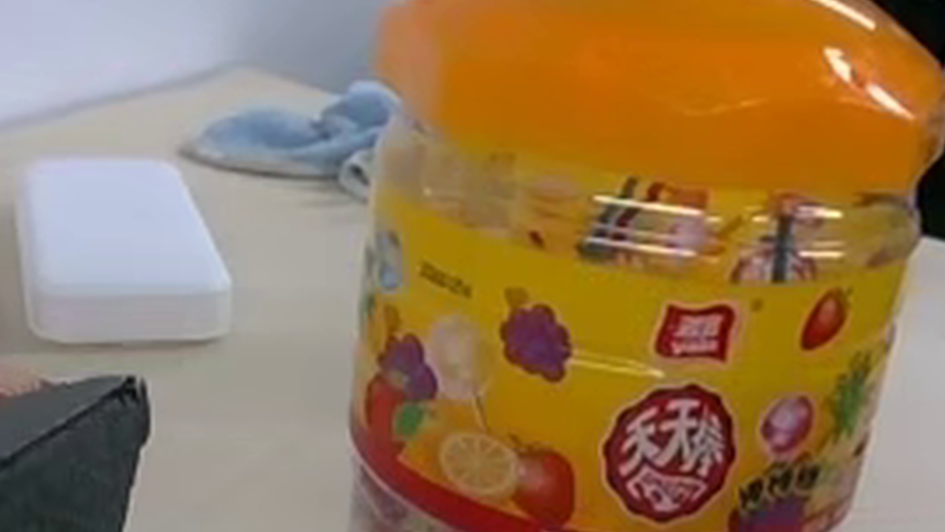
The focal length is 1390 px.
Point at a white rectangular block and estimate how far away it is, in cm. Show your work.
Position in the image: (120, 246)
Endpoints: (19, 252), (218, 252)
Span in the image = 218 − 19 = 199 px
Physical span ≈ 8.1 cm
Depth = focal length × physical span ÷ span in the image = 1390 × 8.1 ÷ 199 = 56.6 cm
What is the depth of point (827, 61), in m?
0.292
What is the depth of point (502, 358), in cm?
31.6
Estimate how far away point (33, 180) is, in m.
0.640
